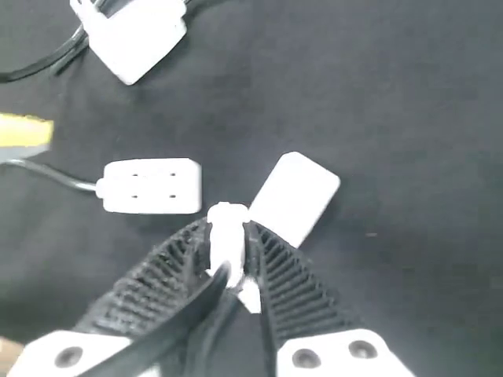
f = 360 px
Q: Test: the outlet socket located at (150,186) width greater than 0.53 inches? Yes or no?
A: Yes
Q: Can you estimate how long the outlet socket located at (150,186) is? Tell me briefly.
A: Best guess, 2.3 inches.
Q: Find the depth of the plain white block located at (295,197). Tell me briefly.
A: About 7.2 inches from the camera.
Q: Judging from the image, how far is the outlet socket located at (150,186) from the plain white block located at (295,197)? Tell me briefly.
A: 3.0 inches or so.
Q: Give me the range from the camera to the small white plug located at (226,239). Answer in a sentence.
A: I'd say 4.8 inches.
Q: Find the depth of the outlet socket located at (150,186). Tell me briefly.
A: 7.5 inches from the camera.
